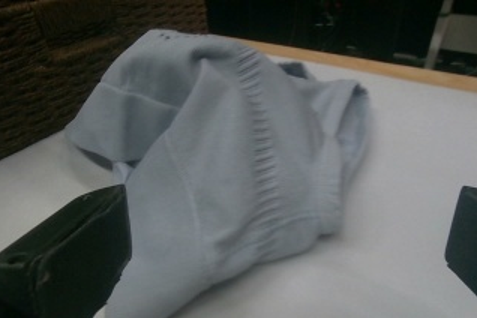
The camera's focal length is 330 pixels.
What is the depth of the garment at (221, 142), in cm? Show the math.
Physical size ≈ 14.7 cm
Opposite edges: (198, 35), (249, 267)
Size in the image = √((249 − 198)² + (267 − 35)²) = 238 px
Distance = focal length × physical size / size in the image = 330 × 14.7 / 238 = 20.4 cm
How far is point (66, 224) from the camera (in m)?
0.07
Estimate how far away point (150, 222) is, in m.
0.20
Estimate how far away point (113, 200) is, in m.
0.08
